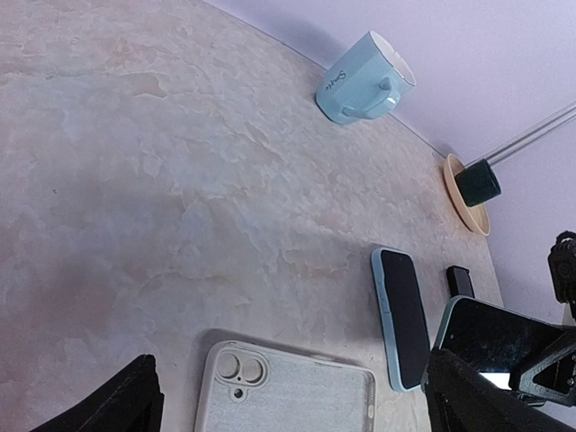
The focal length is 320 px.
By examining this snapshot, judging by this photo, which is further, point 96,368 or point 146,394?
point 96,368

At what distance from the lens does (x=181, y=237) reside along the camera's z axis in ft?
0.653

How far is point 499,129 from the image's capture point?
2.180ft

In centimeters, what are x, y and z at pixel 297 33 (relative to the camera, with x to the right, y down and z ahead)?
(1.3, -27.7, 42.7)

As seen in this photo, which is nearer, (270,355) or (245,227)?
(270,355)

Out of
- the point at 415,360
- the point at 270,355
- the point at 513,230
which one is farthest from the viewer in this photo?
the point at 513,230

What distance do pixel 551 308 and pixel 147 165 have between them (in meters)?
0.848

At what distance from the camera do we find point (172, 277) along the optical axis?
0.602ft

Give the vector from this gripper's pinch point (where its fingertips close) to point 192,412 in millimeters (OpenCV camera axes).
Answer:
(-57, 62, 59)

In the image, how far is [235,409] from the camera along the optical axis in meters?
0.169

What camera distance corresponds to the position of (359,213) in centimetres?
34.3

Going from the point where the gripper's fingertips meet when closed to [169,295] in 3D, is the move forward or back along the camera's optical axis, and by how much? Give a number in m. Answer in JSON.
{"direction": "forward", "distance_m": 0.083}

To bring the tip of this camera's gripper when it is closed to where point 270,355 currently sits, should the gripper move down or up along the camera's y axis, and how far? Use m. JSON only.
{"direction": "down", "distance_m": 0.044}

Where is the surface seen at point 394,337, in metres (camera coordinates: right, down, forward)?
(0.100, 0.115, 0.276)

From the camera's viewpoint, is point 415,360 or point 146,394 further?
point 415,360

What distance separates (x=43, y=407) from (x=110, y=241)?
10.3 cm

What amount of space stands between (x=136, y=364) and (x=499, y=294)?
0.759 metres

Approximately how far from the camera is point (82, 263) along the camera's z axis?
150 mm

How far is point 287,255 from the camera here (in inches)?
9.90

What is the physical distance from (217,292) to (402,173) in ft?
1.226

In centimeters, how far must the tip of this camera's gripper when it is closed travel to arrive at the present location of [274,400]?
11.9

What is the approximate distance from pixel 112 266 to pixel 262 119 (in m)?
0.204

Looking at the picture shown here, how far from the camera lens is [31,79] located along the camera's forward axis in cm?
16.1

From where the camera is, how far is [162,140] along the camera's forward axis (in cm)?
21.9

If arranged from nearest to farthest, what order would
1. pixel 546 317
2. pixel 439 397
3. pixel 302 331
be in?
pixel 439 397 < pixel 302 331 < pixel 546 317

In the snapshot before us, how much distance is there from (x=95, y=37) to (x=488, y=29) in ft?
1.898

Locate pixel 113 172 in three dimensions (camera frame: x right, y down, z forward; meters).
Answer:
(-0.113, -0.029, 0.183)
